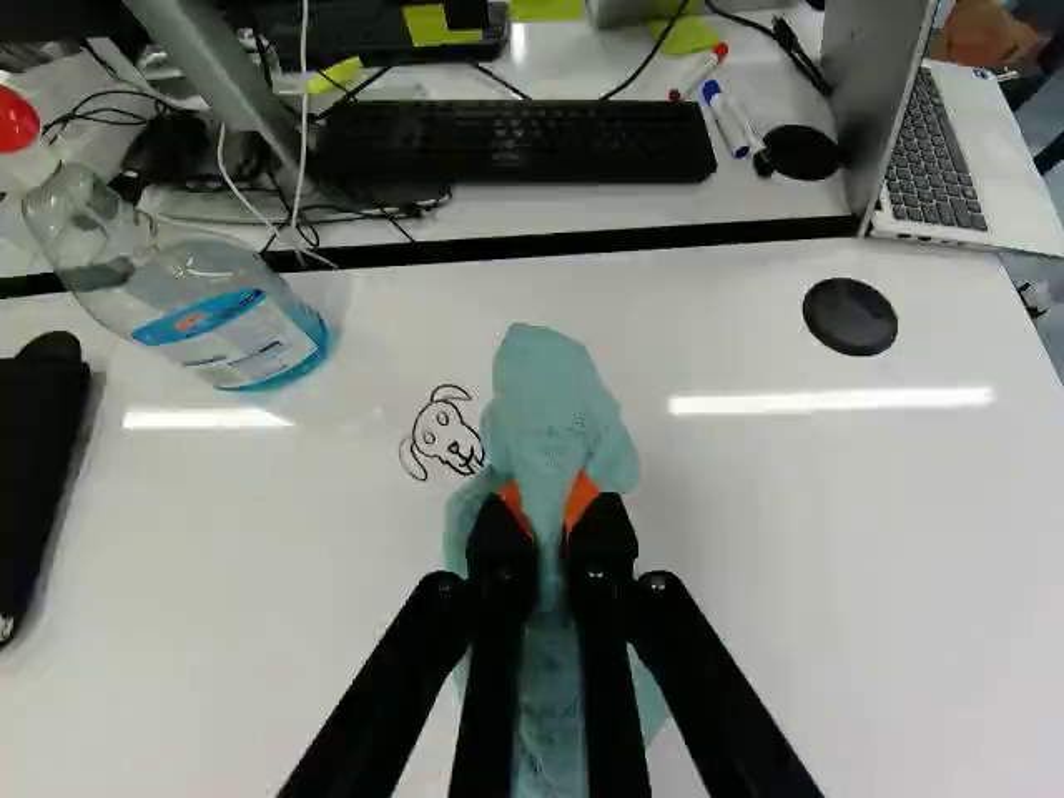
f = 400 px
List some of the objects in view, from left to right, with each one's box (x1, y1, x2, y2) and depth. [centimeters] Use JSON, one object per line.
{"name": "black keyboard", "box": [228, 0, 509, 71], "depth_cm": 52.0}
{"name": "yellow sticky note", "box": [308, 57, 362, 95], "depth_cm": 49.0}
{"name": "black keyboard", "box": [316, 101, 717, 186], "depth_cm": 43.5}
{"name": "yellow sticky note", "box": [402, 5, 482, 47], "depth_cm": 38.9}
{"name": "yellow sticky note", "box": [650, 15, 722, 57], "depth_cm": 52.6}
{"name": "whiteboard marker", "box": [667, 42, 728, 101], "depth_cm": 49.3}
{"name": "whiteboard marker", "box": [702, 80, 750, 160], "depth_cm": 45.7}
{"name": "whiteboard marker", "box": [722, 93, 775, 178], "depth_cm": 46.1}
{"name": "black round disc", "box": [763, 125, 841, 181], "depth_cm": 45.5}
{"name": "black round disc", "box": [803, 278, 898, 356], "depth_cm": 39.1}
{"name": "silver laptop", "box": [823, 0, 1064, 256], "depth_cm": 43.6}
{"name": "black keyboard", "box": [886, 68, 988, 231], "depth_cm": 42.4}

